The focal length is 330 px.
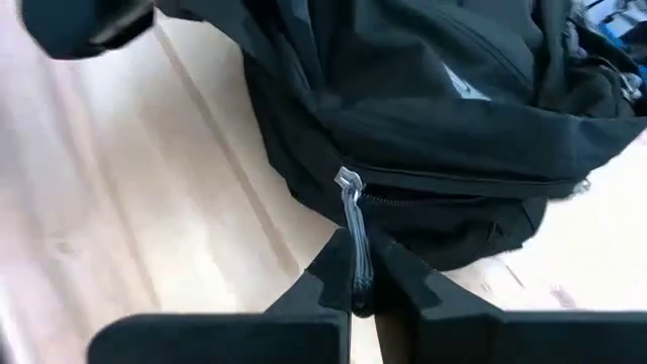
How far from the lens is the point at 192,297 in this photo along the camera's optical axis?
0.187 m

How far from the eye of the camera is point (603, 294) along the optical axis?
300mm

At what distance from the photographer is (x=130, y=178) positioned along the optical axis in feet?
0.661

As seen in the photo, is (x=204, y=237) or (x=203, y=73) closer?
(x=204, y=237)

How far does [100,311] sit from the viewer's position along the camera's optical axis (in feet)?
0.557

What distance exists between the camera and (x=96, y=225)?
18.5 centimetres

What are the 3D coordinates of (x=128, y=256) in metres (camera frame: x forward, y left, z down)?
(0.184, 0.111, 0.041)

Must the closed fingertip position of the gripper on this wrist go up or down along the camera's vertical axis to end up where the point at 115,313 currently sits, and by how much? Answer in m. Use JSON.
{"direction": "down", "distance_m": 0.050}

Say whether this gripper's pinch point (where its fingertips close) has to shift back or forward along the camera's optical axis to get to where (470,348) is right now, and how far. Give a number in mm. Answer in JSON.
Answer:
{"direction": "back", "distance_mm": 66}

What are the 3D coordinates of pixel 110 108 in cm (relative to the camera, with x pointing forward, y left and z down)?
(21.5, 14.1, -5.0)

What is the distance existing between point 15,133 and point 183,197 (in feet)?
0.331

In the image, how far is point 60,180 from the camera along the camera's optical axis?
188 mm

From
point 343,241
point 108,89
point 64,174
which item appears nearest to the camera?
point 343,241

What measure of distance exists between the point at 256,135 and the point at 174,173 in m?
0.063

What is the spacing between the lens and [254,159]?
0.235 m

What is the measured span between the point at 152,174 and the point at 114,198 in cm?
2.5

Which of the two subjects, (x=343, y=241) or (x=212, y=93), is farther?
(x=212, y=93)

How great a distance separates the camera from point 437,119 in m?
0.152

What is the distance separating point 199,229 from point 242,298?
50 millimetres

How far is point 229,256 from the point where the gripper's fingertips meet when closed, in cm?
12.0

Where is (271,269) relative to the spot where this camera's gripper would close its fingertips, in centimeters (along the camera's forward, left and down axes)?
(10.0, 4.4, 3.6)

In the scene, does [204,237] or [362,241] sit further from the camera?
[204,237]

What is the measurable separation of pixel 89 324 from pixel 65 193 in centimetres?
7.4

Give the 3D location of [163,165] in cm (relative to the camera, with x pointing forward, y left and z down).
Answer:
(21.2, 10.4, -1.2)

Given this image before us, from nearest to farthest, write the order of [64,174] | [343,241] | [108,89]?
[343,241], [64,174], [108,89]

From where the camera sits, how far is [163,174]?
0.687 feet

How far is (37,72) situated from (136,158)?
3.33 inches
